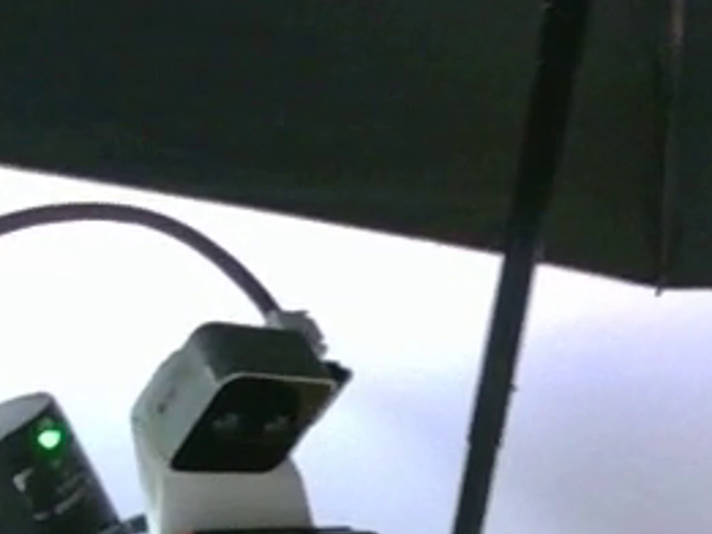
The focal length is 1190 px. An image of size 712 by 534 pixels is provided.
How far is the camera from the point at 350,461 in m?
0.789

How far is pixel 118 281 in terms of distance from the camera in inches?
30.34

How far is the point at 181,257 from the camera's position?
0.771 meters

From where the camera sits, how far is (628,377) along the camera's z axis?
797 mm

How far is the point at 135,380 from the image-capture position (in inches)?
30.54

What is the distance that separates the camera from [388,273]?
781mm

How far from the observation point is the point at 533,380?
2.601ft
